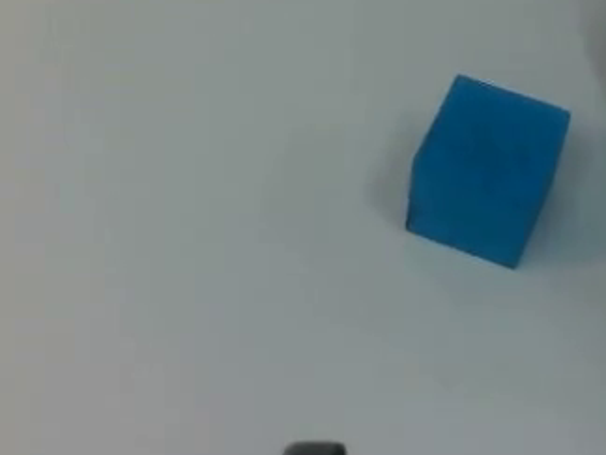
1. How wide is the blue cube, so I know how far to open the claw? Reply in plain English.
I'd say 51 millimetres.
